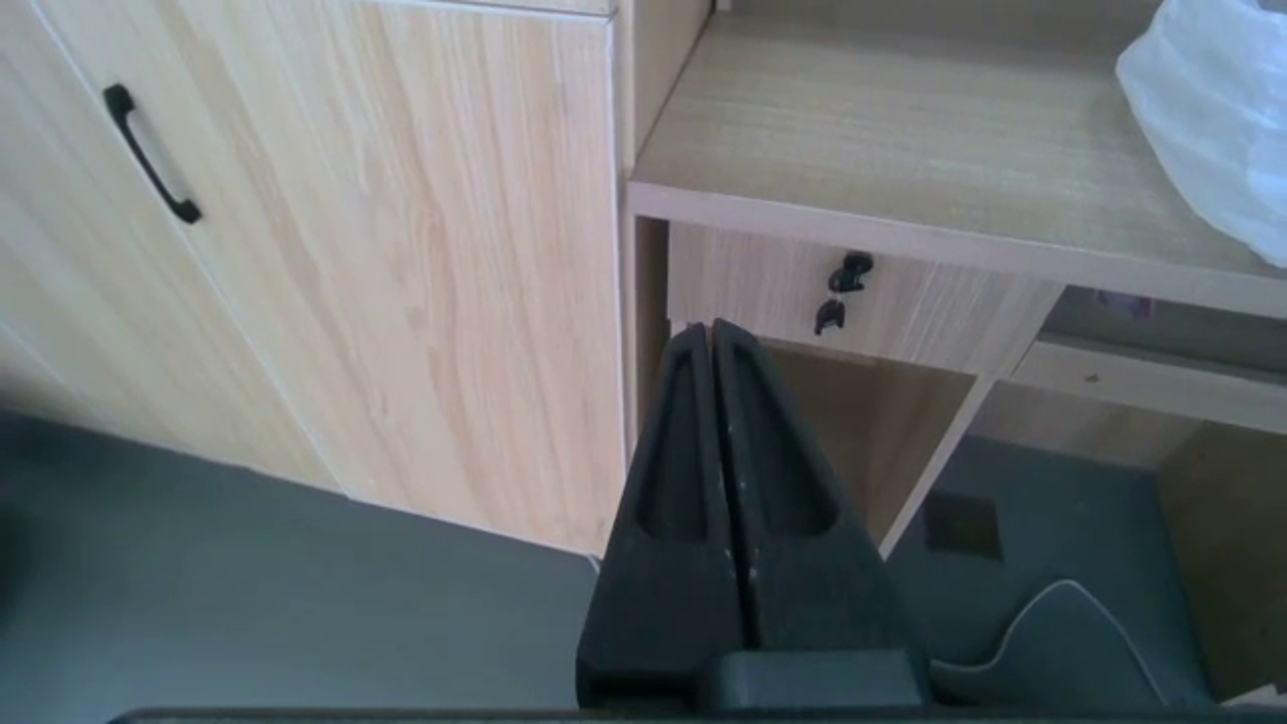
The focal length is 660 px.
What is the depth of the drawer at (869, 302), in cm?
53.2
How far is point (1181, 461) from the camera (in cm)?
110.6
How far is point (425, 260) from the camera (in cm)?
59.3
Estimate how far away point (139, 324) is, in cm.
77.7
